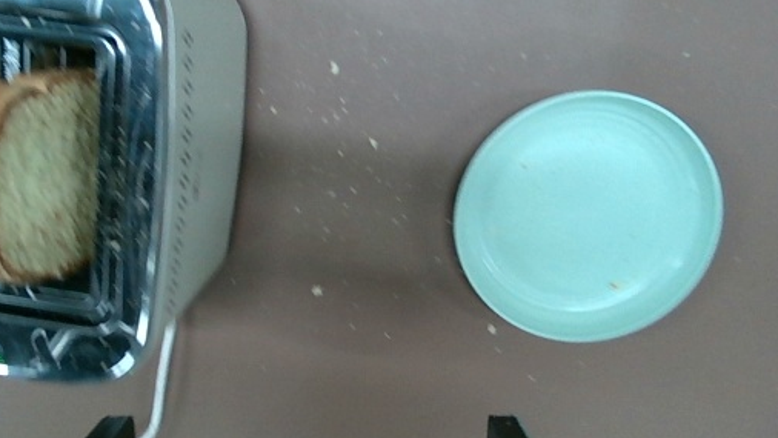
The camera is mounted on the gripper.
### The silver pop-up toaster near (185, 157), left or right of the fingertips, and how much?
0.083 m left

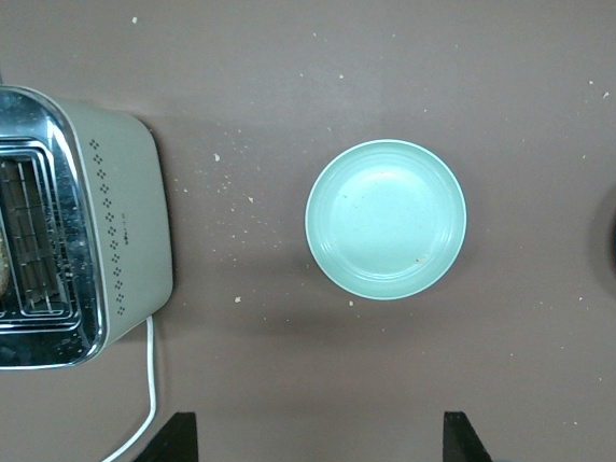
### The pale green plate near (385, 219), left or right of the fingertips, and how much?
0.056 m right

